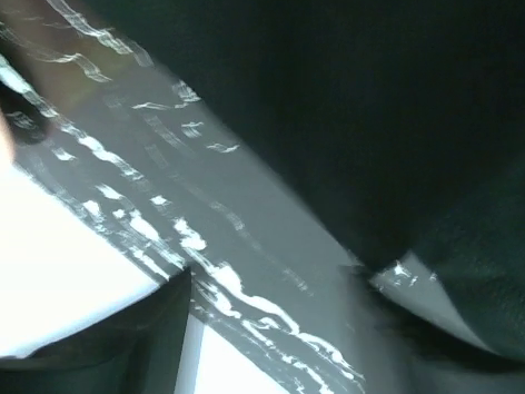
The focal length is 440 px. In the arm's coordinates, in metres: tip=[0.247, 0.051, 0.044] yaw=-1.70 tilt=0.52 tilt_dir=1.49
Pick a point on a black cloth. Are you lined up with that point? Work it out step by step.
Black cloth: at (433, 92)
Where the gripper would land: (314, 212)
Offset right in the image ≈ 0.029 m
Offset up in the image ≈ 0.065 m
Image right, in the arm's axes = (cos(yaw), sin(yaw)) = (cos(-1.70), sin(-1.70)) = (-0.129, -0.992)
Image up, in the arm's axes = (-sin(yaw), cos(yaw)) = (0.992, -0.129)
Move = offset right × image right + offset up × image up = 0.029 × (-0.129, -0.992) + 0.065 × (0.992, -0.129) = (0.061, -0.037) m
New position = tip + move = (0.247, 0.051) + (0.061, -0.037) = (0.308, 0.014) m
Length of the move = √(0.061² + (-0.037)²) = 0.071 m
Lined up (within 0.02 m)? 0.071 ≥ 0.02, so no
